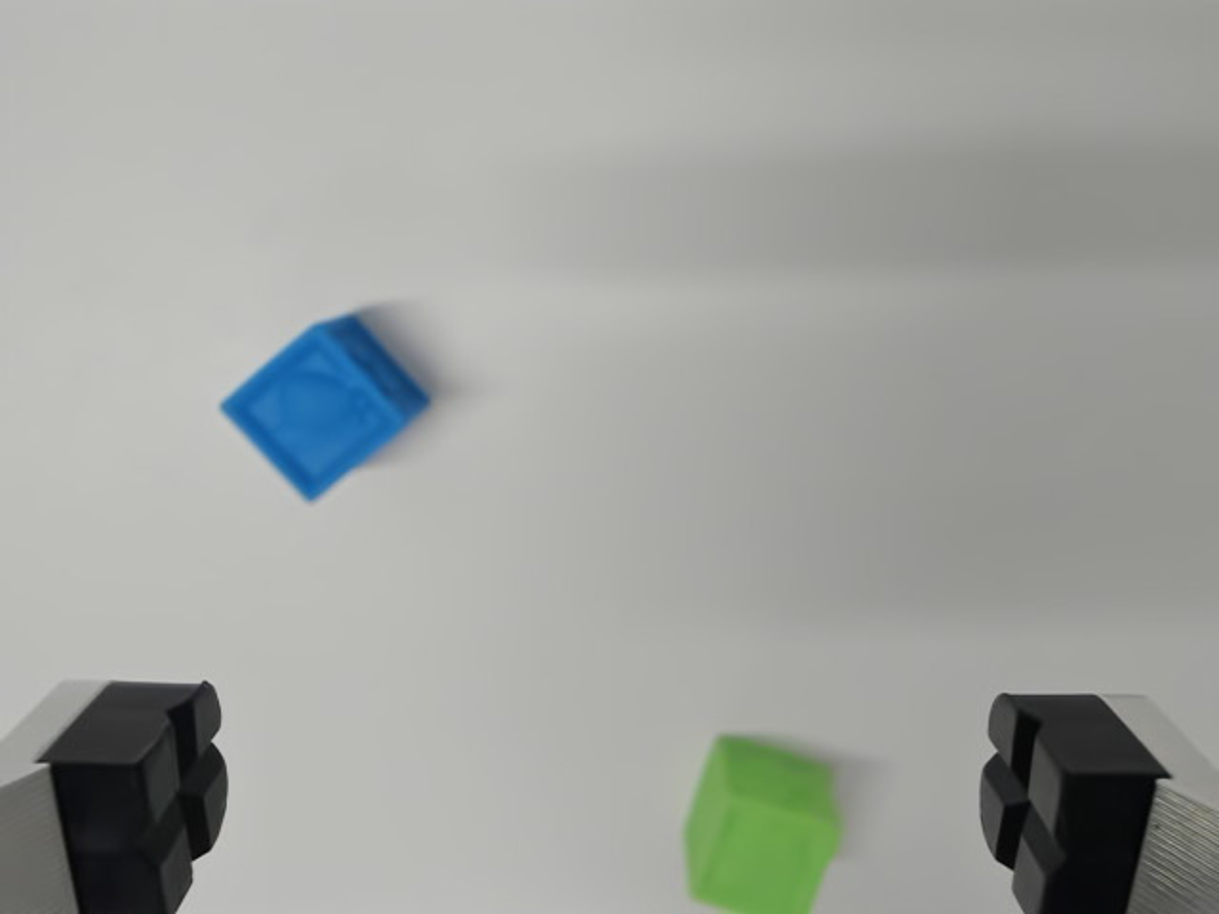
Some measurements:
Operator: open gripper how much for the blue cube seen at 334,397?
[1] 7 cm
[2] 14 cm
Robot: [1]
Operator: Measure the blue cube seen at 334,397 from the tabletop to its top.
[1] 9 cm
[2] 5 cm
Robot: [2]
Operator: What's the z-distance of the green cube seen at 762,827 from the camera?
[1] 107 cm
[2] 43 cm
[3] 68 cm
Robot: [2]
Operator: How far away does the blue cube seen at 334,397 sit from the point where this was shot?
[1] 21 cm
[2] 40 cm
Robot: [2]
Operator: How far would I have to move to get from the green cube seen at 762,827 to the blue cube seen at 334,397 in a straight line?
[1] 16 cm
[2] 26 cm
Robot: [2]
